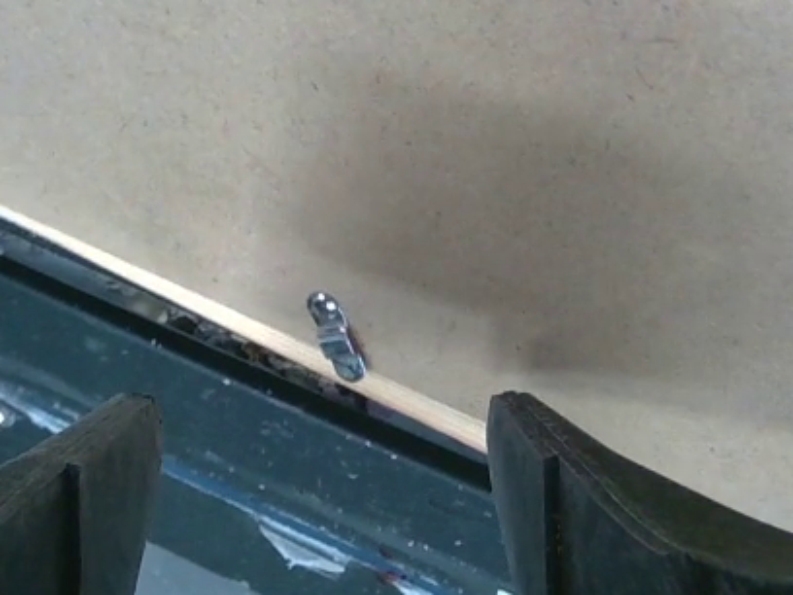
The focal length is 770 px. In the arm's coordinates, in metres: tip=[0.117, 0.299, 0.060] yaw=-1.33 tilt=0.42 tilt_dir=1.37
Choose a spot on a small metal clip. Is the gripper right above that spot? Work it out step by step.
Small metal clip: at (335, 337)
Spot straight below the gripper: (374, 325)
Gap right in the image ≈ -0.008 m
Gap up in the image ≈ -0.003 m
Image right, in the arm's axes = (cos(yaw), sin(yaw)) = (cos(-1.33), sin(-1.33)) = (0.238, -0.971)
Image up, in the arm's axes = (-sin(yaw), cos(yaw)) = (0.971, 0.238)
Move = gap right * image right + gap up * image up = -0.008 * (0.238, -0.971) + (-0.003) * (0.971, 0.238) = (-0.005, 0.007) m
Target = tip + move = (0.117, 0.299) + (-0.005, 0.007) = (0.112, 0.306) m
Length of the move = sqrt((-0.005)^2 + 0.007^2) = 0.009 m
Lined up (within 0.02 m)? 0.009 < 0.02, so yes
